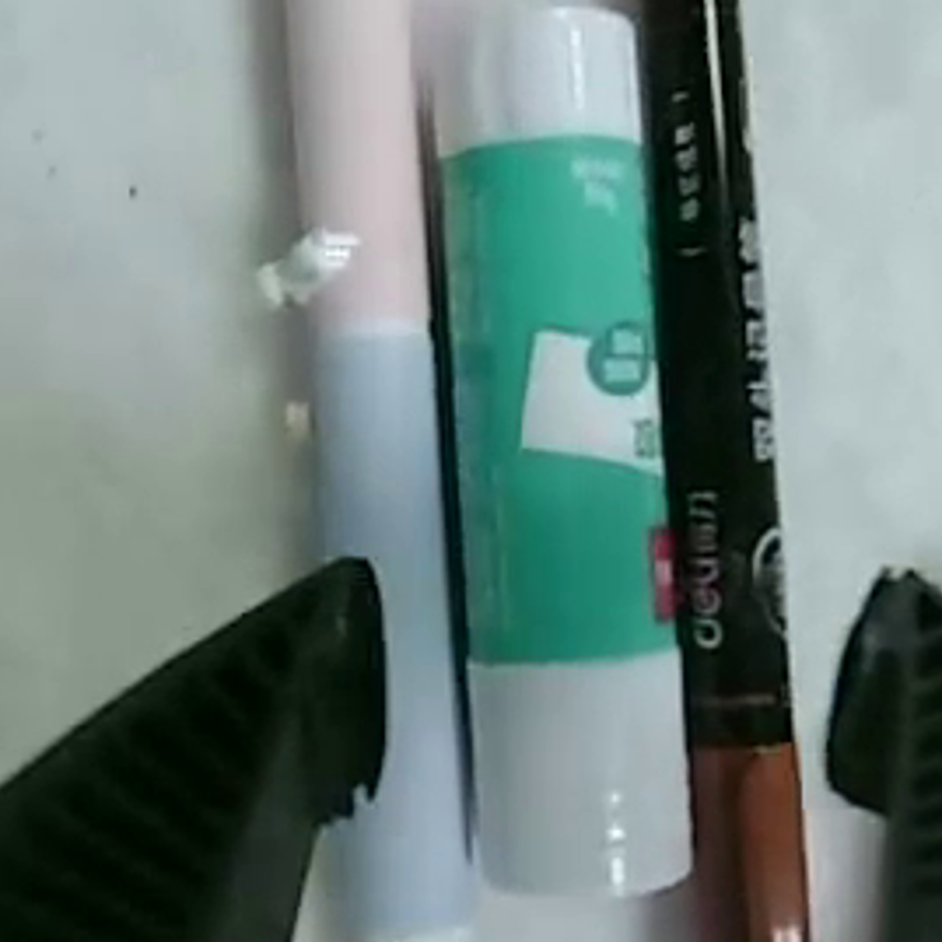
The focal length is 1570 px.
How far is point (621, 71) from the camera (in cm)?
15.2
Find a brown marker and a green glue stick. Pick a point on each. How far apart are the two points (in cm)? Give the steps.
Brown marker: at (719, 425), depth ≈ 15.5 cm
Green glue stick: at (541, 127), depth ≈ 14.7 cm
Offset across the image ≈ 3.3 cm
Depth offset = 15.5 - 14.7 = 0.8 cm
Total distance = √(offset across the image² + depth offset²) = √(3.3² + 0.8²) = 3.4 cm
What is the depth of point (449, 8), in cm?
16.5
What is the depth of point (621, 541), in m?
0.148
